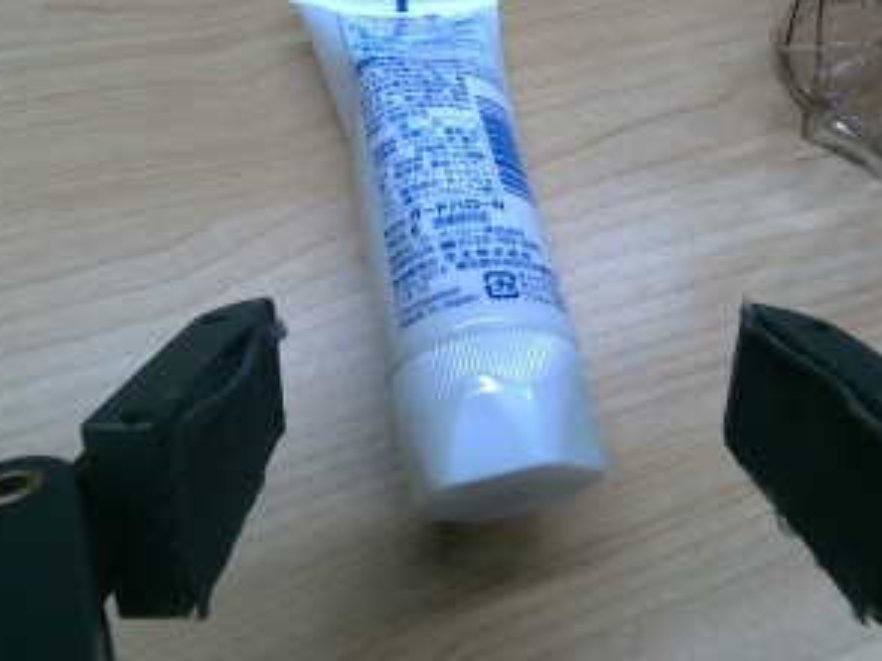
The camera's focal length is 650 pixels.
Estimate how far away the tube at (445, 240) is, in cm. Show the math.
Physical span ~ 3.6 cm
Opposite edges: (369, 259), (537, 218)
Span in the image = sqrt((537 - 369)**2 + (259 - 218)**2) = 173 px
Depth = focal length * physical span / span in the image = 650 * 3.6 / 173 = 13.5 cm
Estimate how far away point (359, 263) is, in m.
0.165
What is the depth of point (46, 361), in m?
0.151
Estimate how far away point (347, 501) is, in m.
0.140
